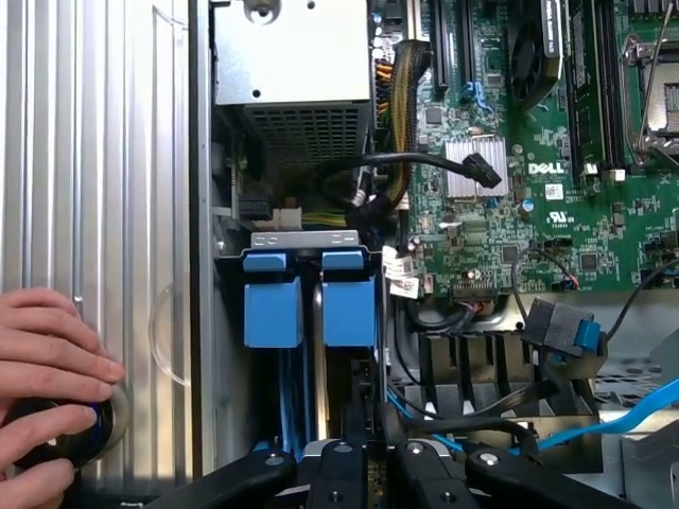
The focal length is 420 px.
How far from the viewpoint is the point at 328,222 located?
0.793 feet

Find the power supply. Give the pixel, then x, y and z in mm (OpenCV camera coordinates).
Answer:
[292,64], at (-19, -80, 170)

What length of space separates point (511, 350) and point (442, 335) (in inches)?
1.51

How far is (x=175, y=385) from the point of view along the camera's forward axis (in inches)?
13.18

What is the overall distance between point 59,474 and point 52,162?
0.798 ft

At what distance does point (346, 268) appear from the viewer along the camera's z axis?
6.70 inches

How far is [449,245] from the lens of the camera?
31.3 cm

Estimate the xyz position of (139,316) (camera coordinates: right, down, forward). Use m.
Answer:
(-0.163, 0.047, 0.339)

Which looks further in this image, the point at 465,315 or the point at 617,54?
the point at 617,54

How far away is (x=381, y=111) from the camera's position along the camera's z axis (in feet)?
0.95

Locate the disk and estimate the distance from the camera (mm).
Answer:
[348, 298], 173 mm

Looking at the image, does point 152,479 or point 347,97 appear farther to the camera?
point 152,479

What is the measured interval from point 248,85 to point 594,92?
25.3 cm

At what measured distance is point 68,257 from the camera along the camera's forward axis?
13.48 inches

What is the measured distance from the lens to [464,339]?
237 mm

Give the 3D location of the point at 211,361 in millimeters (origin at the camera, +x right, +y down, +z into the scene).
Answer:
(-49, 39, 159)

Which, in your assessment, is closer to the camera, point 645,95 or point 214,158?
point 214,158

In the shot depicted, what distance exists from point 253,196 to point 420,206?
6.26 inches

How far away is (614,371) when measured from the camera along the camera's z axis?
0.32 metres
